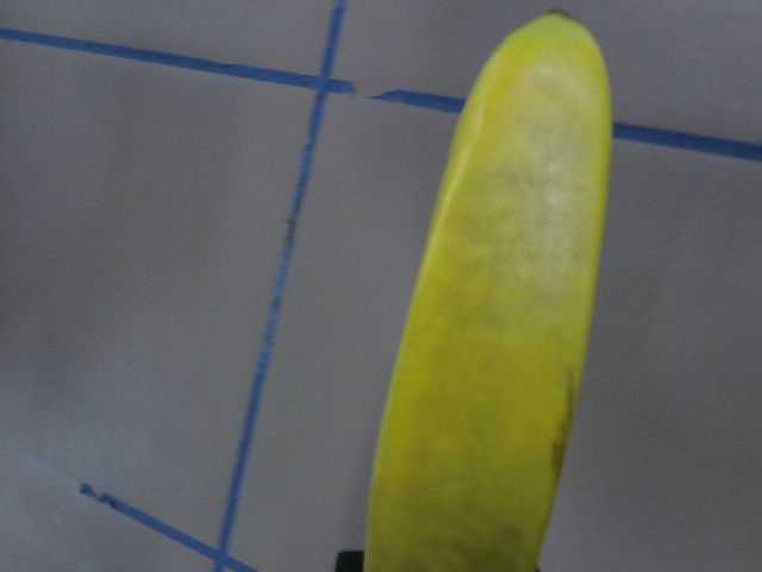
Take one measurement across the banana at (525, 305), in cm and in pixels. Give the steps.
True size ≈ 3.8 cm
Endpoints: (418, 281), (590, 321)
Apparent size = √((590 - 418)² + (321 - 281)²) = 177 px
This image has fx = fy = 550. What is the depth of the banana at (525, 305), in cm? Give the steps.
Depth = focal length · true size / apparent size = 550 · 3.8 / 177 = 11.8 cm
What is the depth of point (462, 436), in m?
0.110
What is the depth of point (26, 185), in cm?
53.1
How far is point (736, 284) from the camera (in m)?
0.333
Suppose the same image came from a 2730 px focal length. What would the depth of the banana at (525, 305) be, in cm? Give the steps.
Depth = focal length · true size / apparent size = 2730 · 3.8 / 177 = 58.6 cm
